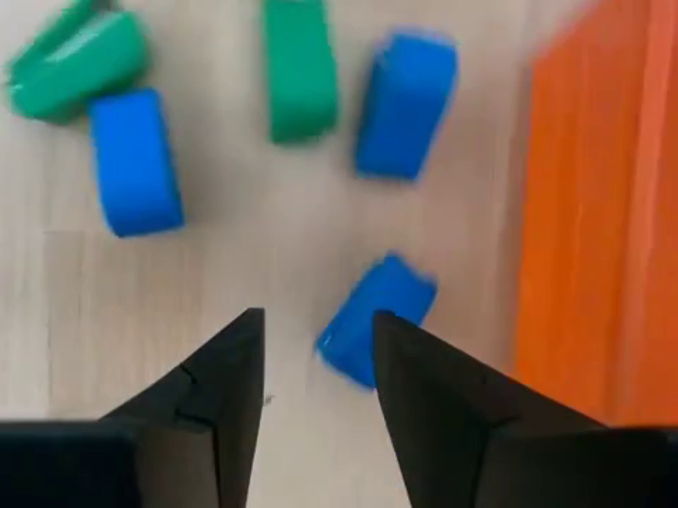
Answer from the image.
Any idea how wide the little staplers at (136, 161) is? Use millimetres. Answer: The real width of the little staplers at (136, 161) is roughly 19 millimetres.
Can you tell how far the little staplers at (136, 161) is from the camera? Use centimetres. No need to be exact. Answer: The camera is separated from the little staplers at (136, 161) by 12 centimetres.
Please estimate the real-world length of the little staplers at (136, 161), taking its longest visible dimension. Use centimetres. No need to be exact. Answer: Physically, the little staplers at (136, 161) is about 4 centimetres in length.
